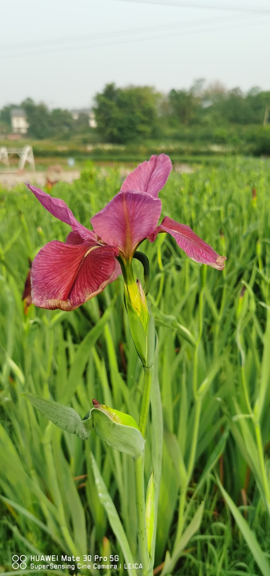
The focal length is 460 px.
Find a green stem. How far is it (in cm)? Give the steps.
Position in the image: (141, 475)
Endpoints: (143, 572), (145, 368)
Apparent span = √((145 - 143)² + (572 - 368)²) = 204 px
Physical span ≈ 12.2 cm
Depth = focal length × physical span / apparent span = 460 × 12.2 / 204 = 27.5 cm
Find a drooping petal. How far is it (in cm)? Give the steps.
Position in the image: (70, 273)
Endpoints: (32, 290), (116, 255)
Apparent span = √((116 - 32)² + (290 - 255)²) = 91 px
Physical span ≈ 5.1 cm
Depth = focal length × physical span / apparent span = 460 × 5.1 / 91 = 25.8 cm
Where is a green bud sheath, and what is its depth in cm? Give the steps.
Position in the image: (136, 311)
Endpoints: (126, 261), (146, 366)
Apparent span = √((146 - 126)² + (366 - 261)²) = 107 px
Physical span ≈ 6.2 cm
Depth = focal length × physical span / apparent span = 460 × 6.2 / 107 = 26.7 cm
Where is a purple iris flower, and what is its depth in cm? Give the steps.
Position in the image: (107, 240)
Endpoints: (31, 285), (170, 171)
Apparent span = √((170 - 31)² + (285 - 171)²) = 180 px
Physical span ≈ 10.3 cm
Depth = focal length × physical span / apparent span = 460 × 10.3 / 180 = 26.3 cm
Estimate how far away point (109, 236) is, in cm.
26.9
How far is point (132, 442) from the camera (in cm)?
25.8
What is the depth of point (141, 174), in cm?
30.9
